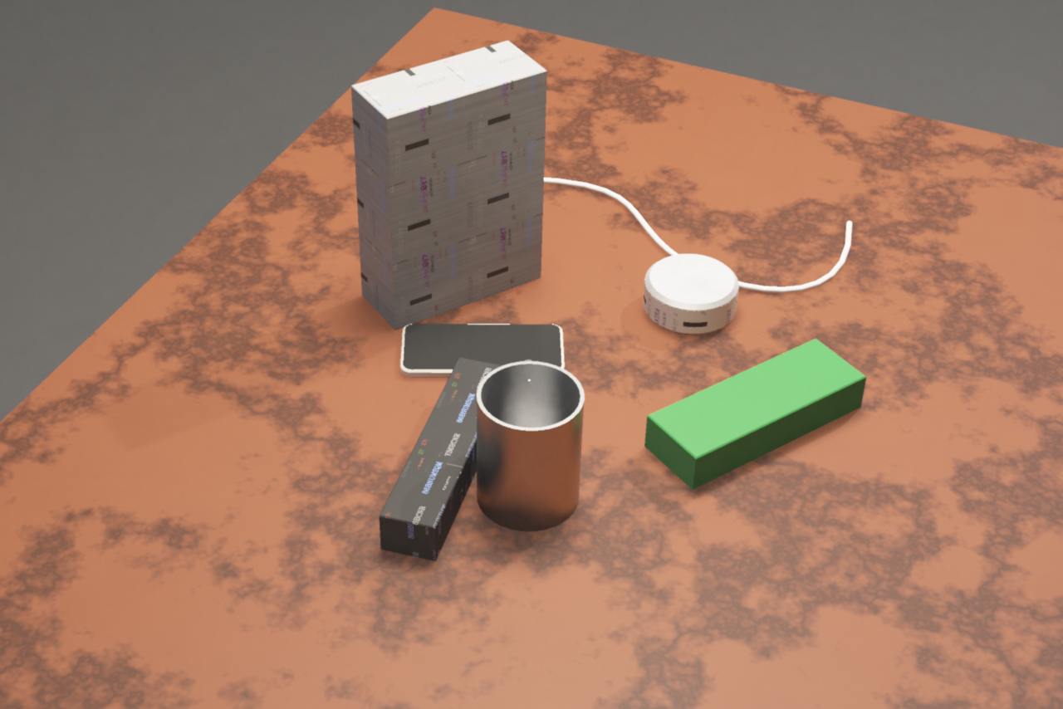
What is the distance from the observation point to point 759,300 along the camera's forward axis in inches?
61.95

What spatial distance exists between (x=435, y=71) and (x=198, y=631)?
51.6cm

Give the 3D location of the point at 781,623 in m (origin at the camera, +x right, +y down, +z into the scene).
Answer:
(0.185, 0.199, 1.260)

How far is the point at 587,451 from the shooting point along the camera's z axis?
140.5cm

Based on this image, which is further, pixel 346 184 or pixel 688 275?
pixel 346 184

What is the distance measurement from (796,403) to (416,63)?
0.716m

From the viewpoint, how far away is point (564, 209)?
5.527 feet

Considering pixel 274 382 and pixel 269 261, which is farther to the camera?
pixel 269 261

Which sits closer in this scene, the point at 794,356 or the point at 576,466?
the point at 576,466

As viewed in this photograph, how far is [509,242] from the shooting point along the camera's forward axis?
1.544m

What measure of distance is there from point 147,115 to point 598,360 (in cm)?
186.8

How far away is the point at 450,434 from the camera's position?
1.362 metres

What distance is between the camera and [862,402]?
1.462 m

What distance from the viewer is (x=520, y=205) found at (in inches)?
60.09

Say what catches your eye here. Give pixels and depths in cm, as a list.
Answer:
- mug (529,459): 128.2 cm

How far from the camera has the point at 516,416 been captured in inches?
53.46

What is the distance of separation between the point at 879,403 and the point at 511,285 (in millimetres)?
355

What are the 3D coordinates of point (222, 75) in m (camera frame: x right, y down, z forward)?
(-0.593, -0.537, 3.265)
